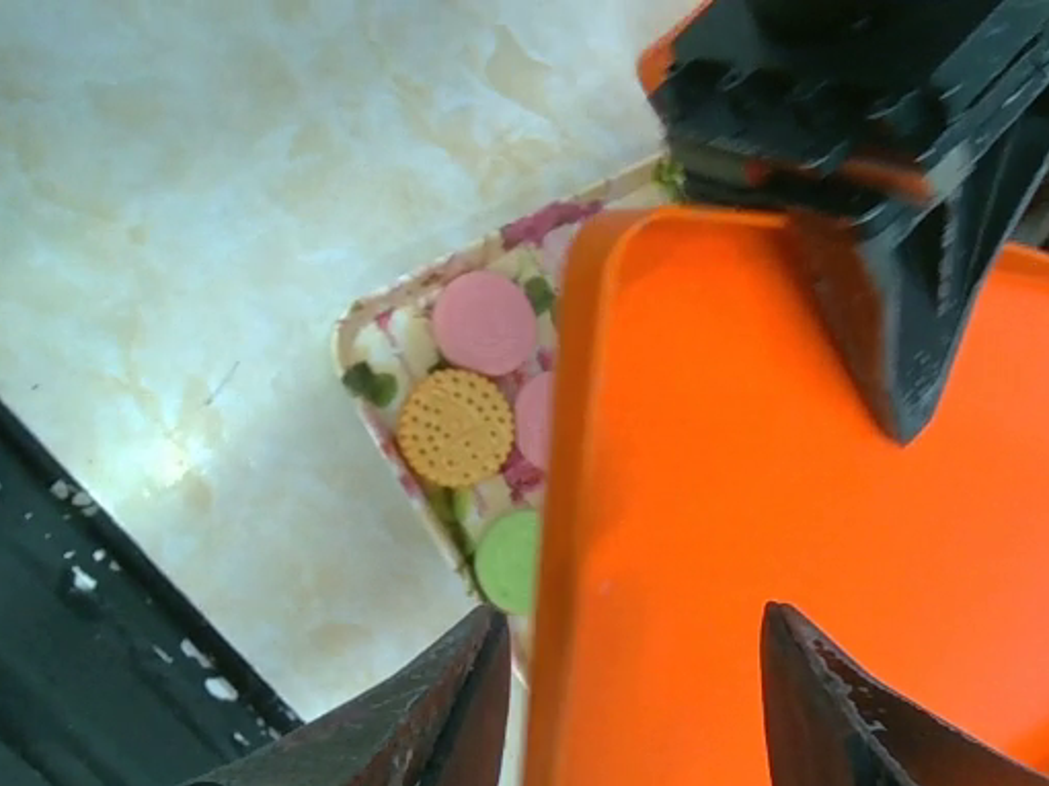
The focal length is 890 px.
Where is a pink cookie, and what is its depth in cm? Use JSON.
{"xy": [481, 323], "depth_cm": 37.4}
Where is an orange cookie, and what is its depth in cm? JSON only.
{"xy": [456, 415], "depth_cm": 36.3}
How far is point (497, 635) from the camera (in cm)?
12.8
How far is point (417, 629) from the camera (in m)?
0.368
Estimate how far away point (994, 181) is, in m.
0.190
